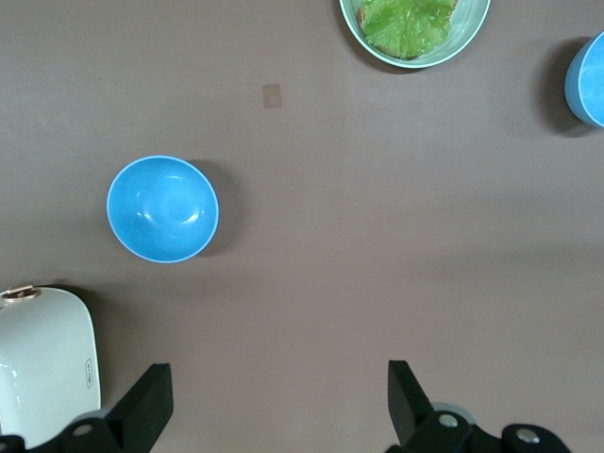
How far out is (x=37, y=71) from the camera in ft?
1.49

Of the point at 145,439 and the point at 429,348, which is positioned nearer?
the point at 145,439

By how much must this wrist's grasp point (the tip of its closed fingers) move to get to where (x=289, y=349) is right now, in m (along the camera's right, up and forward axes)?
(-0.014, -0.121, 0.397)

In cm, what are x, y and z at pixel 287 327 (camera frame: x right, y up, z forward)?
(-2.7, -14.6, 55.3)

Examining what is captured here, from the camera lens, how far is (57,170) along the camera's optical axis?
0.48 meters

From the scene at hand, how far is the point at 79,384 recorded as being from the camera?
46.7 cm

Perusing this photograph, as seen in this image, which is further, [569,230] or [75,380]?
[569,230]

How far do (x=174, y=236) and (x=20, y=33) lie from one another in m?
0.30

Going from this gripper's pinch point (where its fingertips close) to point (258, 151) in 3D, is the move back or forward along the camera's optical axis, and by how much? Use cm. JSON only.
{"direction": "forward", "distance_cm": 33.2}

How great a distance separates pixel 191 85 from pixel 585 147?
567mm

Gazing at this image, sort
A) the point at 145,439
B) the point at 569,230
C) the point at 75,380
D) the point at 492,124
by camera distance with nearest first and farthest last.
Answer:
the point at 145,439 < the point at 75,380 < the point at 492,124 < the point at 569,230

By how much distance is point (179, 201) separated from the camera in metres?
0.49

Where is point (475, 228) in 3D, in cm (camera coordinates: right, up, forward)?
(25.4, 0.2, 54.4)

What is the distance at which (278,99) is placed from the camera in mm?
484

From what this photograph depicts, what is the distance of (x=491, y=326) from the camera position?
581 mm

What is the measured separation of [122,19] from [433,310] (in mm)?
587

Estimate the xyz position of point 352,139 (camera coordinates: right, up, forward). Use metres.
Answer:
(0.065, 0.126, 0.503)

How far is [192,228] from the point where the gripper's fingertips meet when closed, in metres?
0.36

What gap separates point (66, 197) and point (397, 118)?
0.46 m

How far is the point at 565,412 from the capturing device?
62.8 centimetres

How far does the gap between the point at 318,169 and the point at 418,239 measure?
0.594ft

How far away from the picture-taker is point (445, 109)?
505 millimetres

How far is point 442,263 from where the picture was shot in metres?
0.55

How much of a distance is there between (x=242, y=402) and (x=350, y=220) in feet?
1.09

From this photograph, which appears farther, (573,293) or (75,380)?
(573,293)

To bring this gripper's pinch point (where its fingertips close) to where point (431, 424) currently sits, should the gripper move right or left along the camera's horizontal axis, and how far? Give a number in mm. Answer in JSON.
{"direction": "right", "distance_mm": 46}

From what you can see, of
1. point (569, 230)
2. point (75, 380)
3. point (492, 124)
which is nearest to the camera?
point (75, 380)
